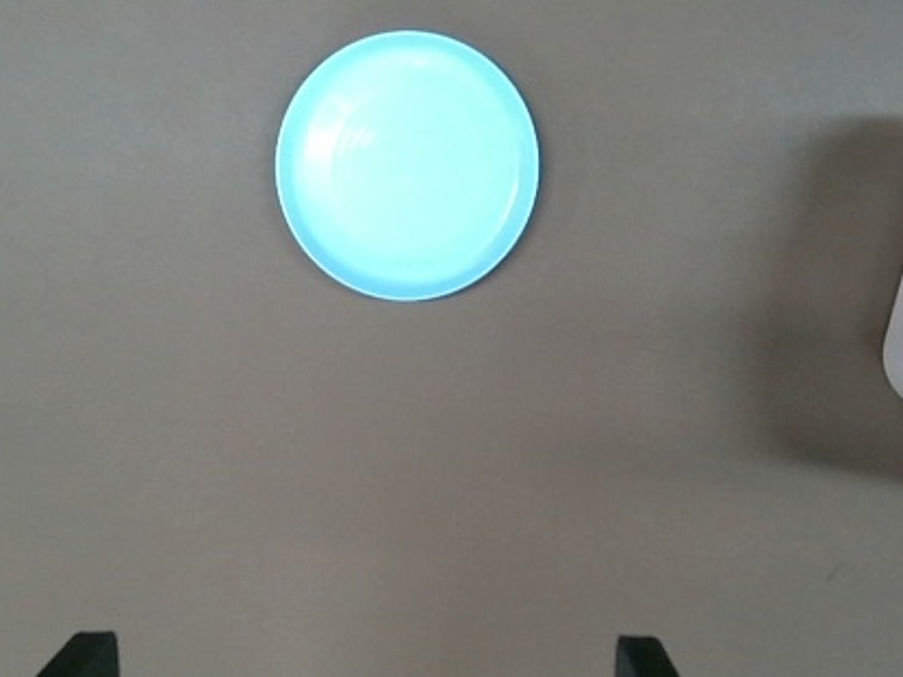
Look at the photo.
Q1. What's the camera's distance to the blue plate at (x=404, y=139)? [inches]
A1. 23.5 in.

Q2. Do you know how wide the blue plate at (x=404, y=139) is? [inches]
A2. 7.3 in.

